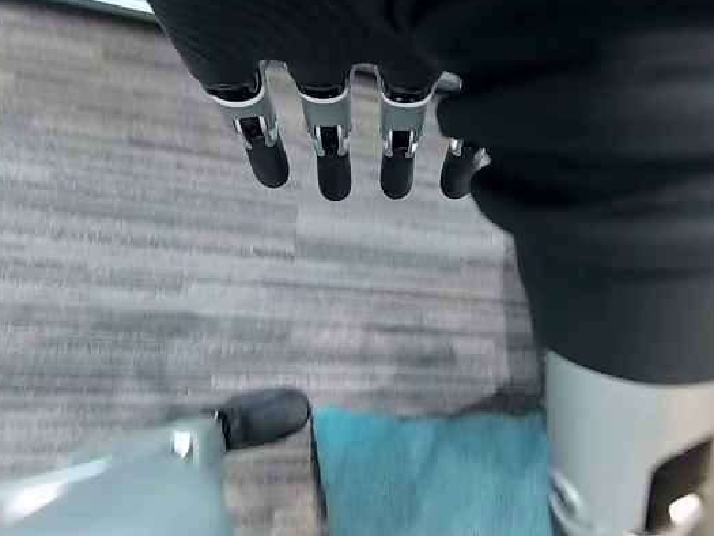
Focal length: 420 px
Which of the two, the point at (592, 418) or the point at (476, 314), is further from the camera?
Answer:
the point at (476, 314)
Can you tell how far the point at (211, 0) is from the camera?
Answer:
0.078 m
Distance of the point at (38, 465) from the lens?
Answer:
0.453 m
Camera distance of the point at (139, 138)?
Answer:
0.573 m
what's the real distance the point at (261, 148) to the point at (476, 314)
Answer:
0.522 m
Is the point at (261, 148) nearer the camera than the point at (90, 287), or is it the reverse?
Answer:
the point at (261, 148)
